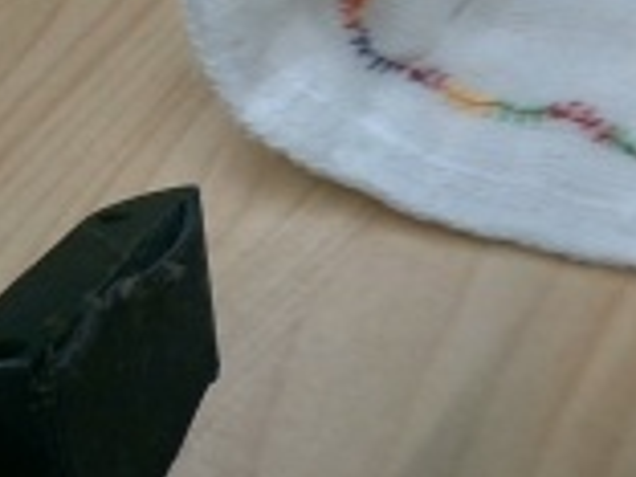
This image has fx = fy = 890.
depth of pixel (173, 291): 9.5 centimeters
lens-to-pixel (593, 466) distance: 12.8 centimeters
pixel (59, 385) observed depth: 7.3 centimeters
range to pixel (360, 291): 15.0 centimeters
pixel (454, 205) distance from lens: 15.5 centimeters
